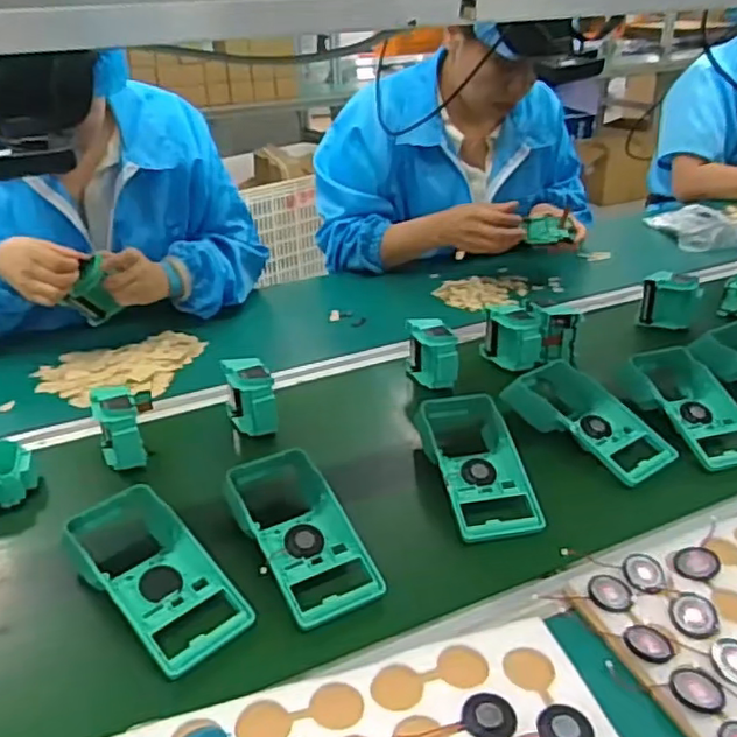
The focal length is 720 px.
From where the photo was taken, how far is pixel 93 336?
107.2 centimetres

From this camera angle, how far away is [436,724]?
1.479ft

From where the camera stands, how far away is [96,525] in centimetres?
63.1

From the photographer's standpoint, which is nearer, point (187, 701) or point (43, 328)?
point (187, 701)

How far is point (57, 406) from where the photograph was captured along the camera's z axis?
2.900 feet

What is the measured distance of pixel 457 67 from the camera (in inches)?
45.37

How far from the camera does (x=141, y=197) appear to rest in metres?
1.037

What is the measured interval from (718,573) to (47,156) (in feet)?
2.552

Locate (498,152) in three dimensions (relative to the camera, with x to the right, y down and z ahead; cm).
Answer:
(23.0, -38.2, 126.8)

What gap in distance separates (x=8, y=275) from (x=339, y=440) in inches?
18.48

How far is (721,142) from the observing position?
1.674 meters

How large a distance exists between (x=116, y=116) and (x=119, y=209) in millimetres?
132

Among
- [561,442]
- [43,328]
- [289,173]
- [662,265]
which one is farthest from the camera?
[289,173]

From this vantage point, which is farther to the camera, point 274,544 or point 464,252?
point 464,252

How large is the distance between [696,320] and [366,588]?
0.736 meters

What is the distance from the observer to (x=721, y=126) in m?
1.652

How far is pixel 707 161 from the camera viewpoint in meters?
1.630

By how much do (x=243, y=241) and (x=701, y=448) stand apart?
2.415 ft

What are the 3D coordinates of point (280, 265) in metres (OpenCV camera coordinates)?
(-0.346, -0.405, 2.817)

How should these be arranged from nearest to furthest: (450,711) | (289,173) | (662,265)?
1. (450,711)
2. (662,265)
3. (289,173)

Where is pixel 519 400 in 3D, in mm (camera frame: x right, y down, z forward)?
(174, 37, 826)

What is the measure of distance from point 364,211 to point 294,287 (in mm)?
179

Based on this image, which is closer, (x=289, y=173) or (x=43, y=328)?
(x=43, y=328)
